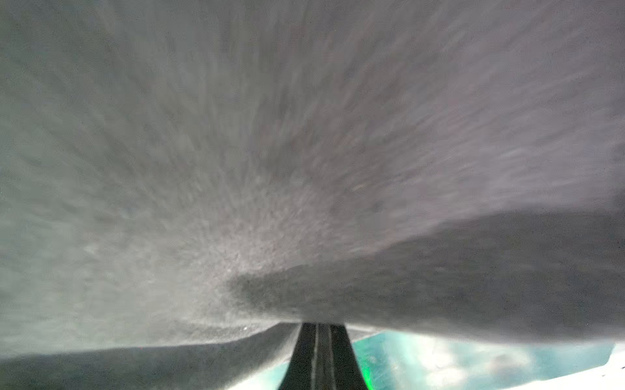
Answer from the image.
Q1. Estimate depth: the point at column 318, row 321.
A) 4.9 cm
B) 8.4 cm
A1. B)

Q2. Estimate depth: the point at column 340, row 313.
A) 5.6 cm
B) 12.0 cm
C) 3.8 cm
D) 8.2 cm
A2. D)

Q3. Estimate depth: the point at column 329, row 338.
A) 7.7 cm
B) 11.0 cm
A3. A)

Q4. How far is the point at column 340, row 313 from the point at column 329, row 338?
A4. 0.9 cm.

